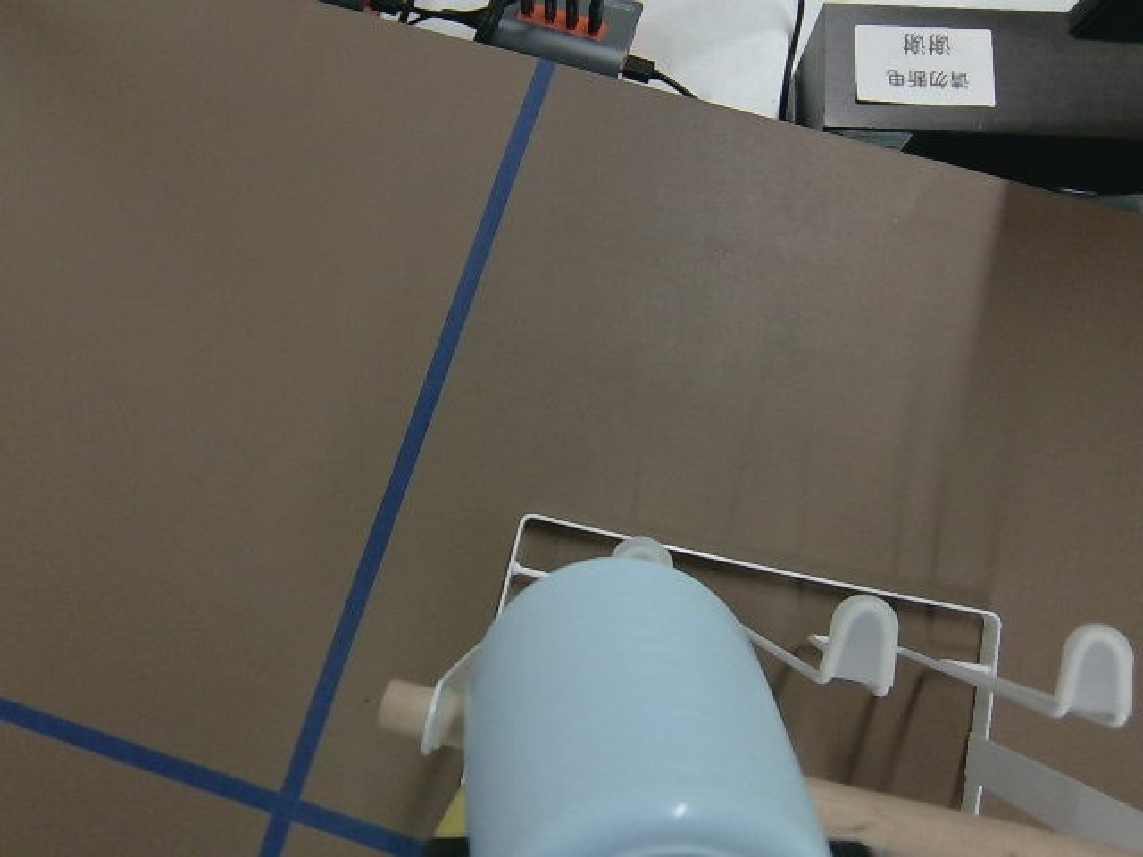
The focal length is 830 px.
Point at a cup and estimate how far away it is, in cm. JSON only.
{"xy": [625, 713], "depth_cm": 13.1}
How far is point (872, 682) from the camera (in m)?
0.243
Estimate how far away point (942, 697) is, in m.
0.389
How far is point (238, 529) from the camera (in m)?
0.408
